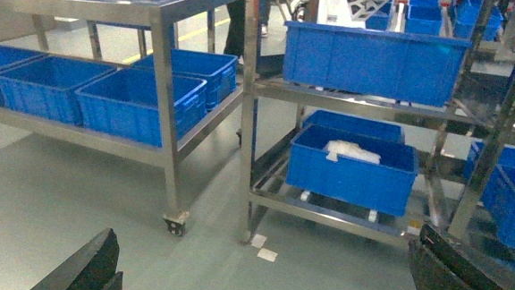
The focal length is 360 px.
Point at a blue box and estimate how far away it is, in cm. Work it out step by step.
Location: (402, 66)
Edges: (285, 52), (457, 74)
Size in pixels = sqrt((457 - 285)^2 + (74 - 52)^2) = 173 px
Real size: about 45.7 cm
Distance from the camera = focal length * real size / size in pixels = 360 * 45.7 / 173 = 95.1 cm
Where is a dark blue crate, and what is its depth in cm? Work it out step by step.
Location: (381, 187)
Edges: (291, 149), (412, 184)
Size in pixels = sqrt((412 - 291)^2 + (184 - 149)^2) = 126 px
Real size: about 40.7 cm
Distance from the camera = focal length * real size / size in pixels = 360 * 40.7 / 126 = 116.3 cm
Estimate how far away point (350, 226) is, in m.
1.18
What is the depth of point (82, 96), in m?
1.38
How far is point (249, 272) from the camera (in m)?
1.33
